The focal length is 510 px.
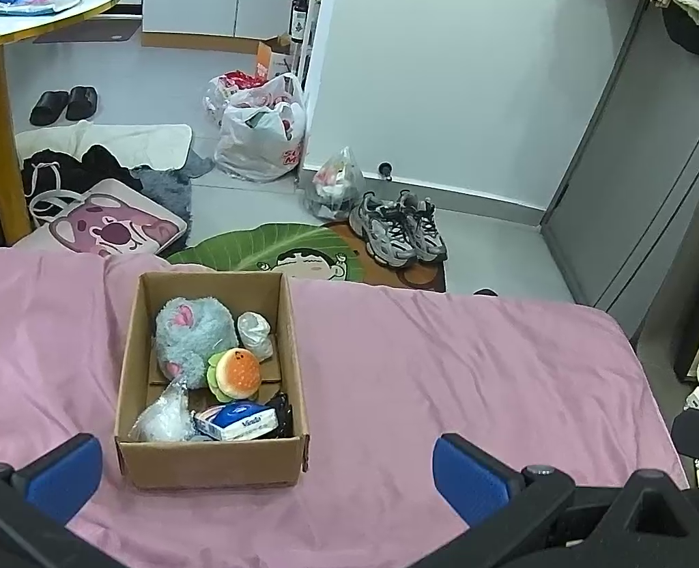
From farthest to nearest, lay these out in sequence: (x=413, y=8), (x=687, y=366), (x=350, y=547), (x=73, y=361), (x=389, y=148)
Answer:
(x=389, y=148) > (x=413, y=8) > (x=687, y=366) > (x=73, y=361) > (x=350, y=547)

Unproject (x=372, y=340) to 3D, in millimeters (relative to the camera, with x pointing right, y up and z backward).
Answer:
(27, -65, -594)

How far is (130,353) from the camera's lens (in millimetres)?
413

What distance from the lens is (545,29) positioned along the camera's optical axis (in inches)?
49.91

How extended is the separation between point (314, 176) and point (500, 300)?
92.9cm

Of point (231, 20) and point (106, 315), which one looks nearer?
point (106, 315)

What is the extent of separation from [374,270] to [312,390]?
2.818 feet

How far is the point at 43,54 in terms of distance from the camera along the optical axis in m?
2.02

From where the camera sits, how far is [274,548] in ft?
1.27

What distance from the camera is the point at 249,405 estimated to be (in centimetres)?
41.8

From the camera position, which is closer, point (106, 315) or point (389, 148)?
point (106, 315)

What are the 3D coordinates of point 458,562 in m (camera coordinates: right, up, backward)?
(0.018, -0.040, -0.066)

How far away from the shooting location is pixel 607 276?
139.9cm

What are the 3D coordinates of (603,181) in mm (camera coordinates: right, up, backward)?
(805, 324, -1437)

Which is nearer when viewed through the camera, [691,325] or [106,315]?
[106,315]

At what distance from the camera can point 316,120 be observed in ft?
4.73

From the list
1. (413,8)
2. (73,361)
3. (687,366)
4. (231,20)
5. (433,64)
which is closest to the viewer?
(73,361)

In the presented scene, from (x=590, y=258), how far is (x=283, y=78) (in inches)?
43.55

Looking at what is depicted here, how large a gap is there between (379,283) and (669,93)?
0.99 metres

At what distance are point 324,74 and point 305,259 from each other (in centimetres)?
52.8

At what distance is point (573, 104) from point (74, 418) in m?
1.58

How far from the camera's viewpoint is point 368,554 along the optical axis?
0.40m

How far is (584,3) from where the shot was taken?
1204mm
